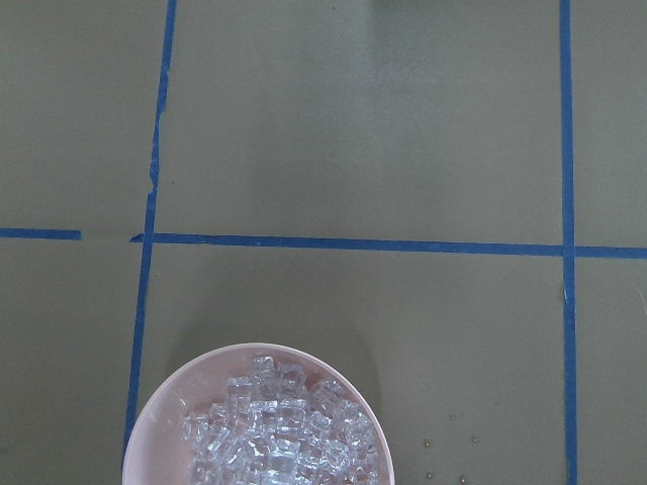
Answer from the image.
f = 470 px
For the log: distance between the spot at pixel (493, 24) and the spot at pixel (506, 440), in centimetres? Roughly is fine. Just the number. 40
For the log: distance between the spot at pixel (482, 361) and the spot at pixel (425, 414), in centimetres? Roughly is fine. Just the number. 7
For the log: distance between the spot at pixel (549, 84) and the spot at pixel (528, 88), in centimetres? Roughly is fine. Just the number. 2
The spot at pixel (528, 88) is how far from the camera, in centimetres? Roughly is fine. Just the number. 45
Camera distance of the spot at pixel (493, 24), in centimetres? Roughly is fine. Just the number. 47
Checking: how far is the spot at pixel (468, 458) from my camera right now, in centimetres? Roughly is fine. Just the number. 42
